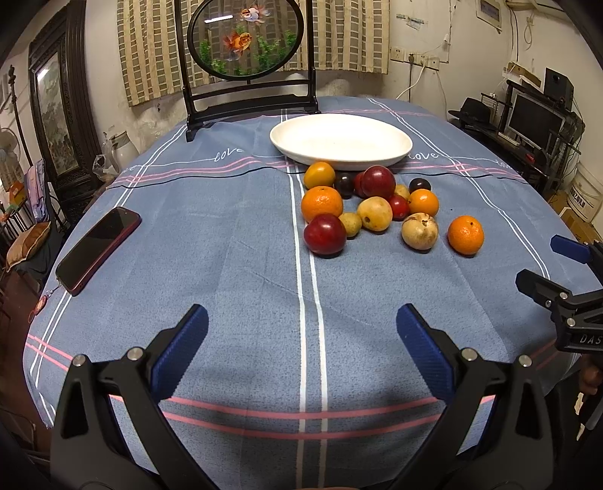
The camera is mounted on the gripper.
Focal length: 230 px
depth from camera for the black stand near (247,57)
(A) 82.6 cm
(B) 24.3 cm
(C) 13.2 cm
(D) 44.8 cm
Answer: D
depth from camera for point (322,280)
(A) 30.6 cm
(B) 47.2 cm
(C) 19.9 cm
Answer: C
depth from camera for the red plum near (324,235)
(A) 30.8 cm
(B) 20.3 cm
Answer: B
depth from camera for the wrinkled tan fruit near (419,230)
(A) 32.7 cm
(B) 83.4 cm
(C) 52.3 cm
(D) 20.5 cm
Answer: D
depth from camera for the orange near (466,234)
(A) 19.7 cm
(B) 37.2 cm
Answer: A
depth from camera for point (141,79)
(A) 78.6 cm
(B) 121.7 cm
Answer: A
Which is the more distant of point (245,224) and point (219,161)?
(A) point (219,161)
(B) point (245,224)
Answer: A
